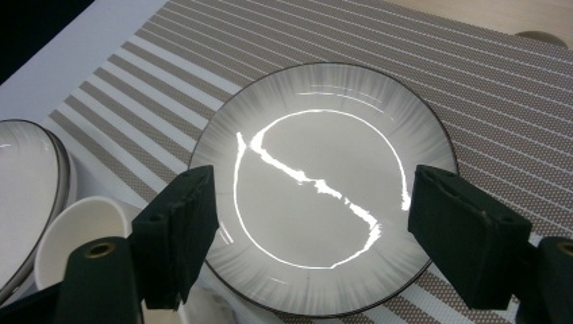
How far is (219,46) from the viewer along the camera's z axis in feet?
1.025

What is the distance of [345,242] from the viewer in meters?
0.202

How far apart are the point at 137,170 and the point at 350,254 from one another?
19.9 centimetres

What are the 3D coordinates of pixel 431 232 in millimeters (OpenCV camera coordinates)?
(44, 21, 88)

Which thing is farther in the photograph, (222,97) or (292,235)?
(222,97)

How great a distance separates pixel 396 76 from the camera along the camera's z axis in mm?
252

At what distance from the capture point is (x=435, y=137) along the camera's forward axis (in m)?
0.193

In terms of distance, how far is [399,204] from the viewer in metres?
0.202

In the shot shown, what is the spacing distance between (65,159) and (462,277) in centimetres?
28.6

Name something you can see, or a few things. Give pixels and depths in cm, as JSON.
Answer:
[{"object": "striped mat", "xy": [472, 101], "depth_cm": 22.9}, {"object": "plate", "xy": [318, 185], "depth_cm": 22.3}]

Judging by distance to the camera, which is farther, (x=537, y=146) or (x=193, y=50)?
(x=193, y=50)

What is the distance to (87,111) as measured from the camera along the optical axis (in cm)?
31.4

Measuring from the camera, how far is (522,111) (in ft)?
0.713

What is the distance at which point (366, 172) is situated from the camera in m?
0.219

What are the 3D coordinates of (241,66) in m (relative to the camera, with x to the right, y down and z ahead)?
(-0.045, -0.095, 0.293)

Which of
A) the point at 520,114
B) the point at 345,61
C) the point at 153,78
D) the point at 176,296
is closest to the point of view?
the point at 176,296

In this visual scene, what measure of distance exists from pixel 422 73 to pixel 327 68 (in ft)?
0.276

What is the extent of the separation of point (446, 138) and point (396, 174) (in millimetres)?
41
